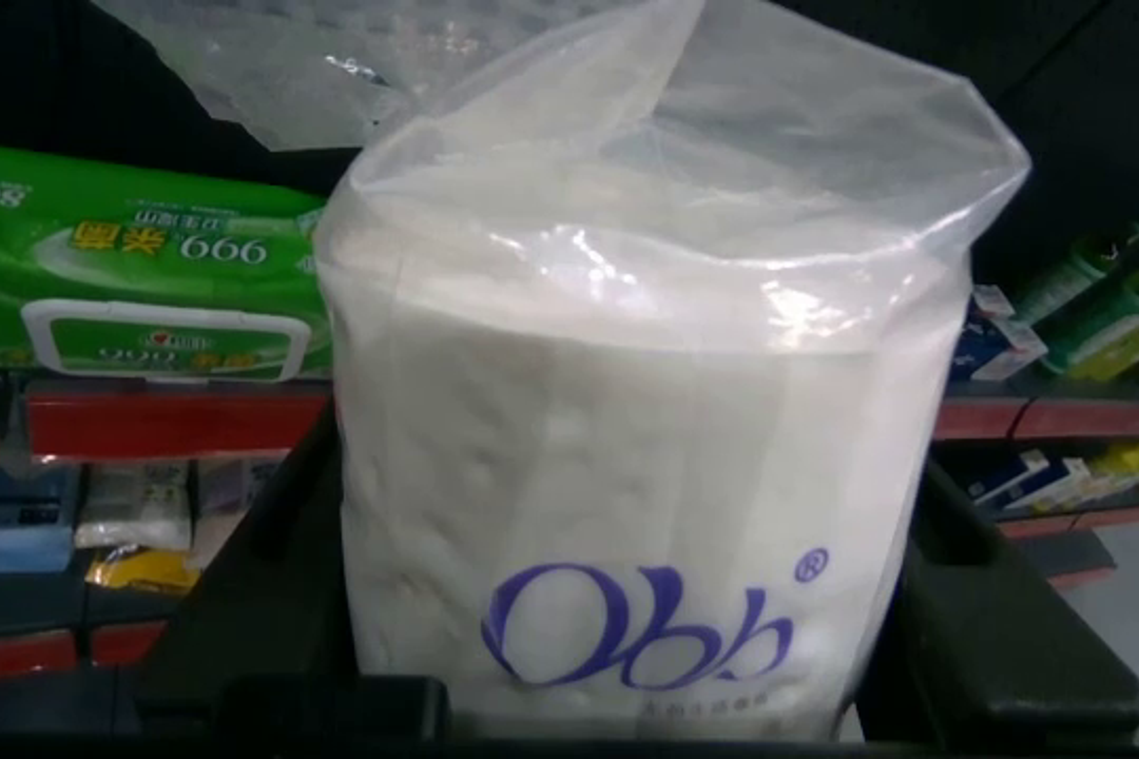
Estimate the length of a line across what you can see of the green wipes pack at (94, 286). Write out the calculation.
Real size ≈ 9.9 cm
Edge pixels: (82, 375), (112, 166)
Size in the image = √((112 - 82)² + (375 - 166)²) = 211 px
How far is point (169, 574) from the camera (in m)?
0.69
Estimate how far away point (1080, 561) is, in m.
1.75
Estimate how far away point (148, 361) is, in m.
0.34
